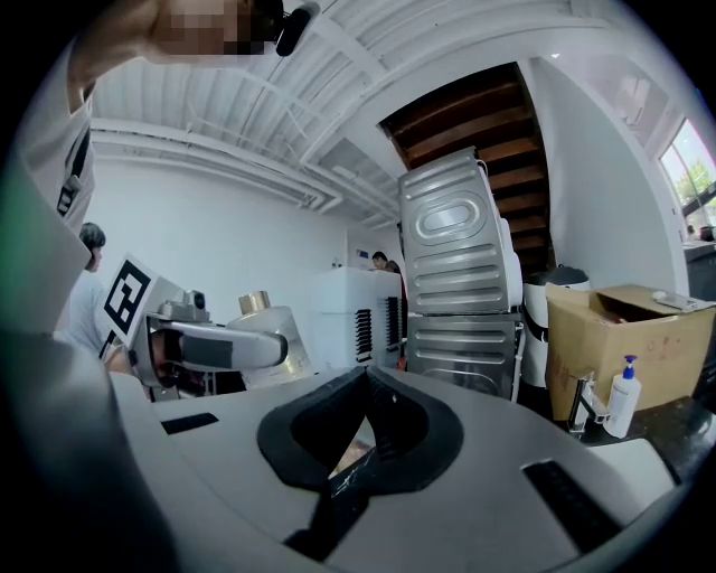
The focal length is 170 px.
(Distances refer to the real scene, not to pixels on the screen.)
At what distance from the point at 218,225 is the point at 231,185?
1.636 feet

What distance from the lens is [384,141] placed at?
1.243m

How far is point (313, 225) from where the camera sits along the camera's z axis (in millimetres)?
2148

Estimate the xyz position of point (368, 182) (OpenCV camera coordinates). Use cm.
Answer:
(6.7, -116.7, 177.8)

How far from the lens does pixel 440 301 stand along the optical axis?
28.96 inches

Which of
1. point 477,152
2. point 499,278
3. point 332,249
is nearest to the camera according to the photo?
point 499,278

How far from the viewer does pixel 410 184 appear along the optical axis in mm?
866

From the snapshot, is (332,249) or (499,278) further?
(332,249)

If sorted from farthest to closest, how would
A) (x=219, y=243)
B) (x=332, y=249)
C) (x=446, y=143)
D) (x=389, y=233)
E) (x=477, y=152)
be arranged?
(x=389, y=233)
(x=332, y=249)
(x=219, y=243)
(x=446, y=143)
(x=477, y=152)

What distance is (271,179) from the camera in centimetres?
149.8

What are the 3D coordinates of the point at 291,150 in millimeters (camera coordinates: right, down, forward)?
(-762, -1426, 1446)

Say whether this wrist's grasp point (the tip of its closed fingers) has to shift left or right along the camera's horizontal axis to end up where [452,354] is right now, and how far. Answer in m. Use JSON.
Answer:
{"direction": "right", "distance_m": 0.408}

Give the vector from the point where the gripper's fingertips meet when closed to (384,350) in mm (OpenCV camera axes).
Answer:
(226, 629, 1541)

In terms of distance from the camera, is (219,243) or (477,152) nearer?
(477,152)

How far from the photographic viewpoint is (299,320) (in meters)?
1.864

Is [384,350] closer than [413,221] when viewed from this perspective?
No

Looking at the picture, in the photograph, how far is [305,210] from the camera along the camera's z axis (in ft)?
6.800

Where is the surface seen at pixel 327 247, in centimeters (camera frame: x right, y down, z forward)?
(-49.2, -50.1, 227.6)

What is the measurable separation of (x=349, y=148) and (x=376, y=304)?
169.8cm

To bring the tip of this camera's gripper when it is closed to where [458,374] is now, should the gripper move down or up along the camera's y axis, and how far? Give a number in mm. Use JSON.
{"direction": "down", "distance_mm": 351}

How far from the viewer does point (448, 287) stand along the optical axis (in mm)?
715

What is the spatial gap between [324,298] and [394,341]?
858 millimetres

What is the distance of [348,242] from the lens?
2.583 m

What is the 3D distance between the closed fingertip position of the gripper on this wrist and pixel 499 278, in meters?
0.732

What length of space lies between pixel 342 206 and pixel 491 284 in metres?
2.475

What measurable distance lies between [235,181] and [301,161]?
81.6cm

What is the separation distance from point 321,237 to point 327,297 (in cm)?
106.1
